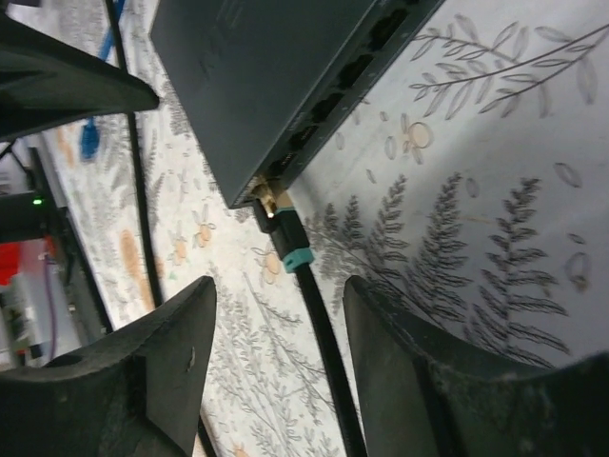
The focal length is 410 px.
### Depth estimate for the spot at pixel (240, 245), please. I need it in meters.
0.206 meters

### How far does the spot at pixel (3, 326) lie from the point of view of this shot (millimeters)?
2074 millimeters

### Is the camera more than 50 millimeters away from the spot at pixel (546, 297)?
Yes

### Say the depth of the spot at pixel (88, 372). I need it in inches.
2.4 inches

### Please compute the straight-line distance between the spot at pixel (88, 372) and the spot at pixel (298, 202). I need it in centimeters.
11.8 centimeters

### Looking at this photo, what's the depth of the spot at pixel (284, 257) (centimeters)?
15.1 centimeters

